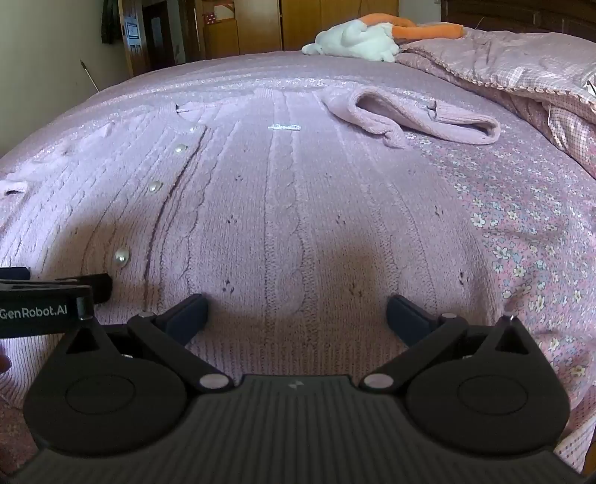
Input: Judging by depth only, is the spot at (286,253) nearer to the viewer than the spot at (369,71)? Return a boolean.
Output: True
Input: So which is further, the spot at (411,62) or the spot at (386,287)?
Output: spot at (411,62)
Input: whats closer to the camera the spot at (78,112) or the spot at (135,241)
Output: spot at (135,241)
Input: what is distance of the spot at (456,152) to the camera
(Unit: cm) Number only.
Output: 24.2
Input: Report the point-to-point distance between the spot at (456,152) and the spot at (78,112). (Unit: cm) Number only.
Output: 102.6
Input: Measure how far the spot at (411,62) and the spot at (386,287) are from each other. (Unit: cm) Number only.
Output: 90.9
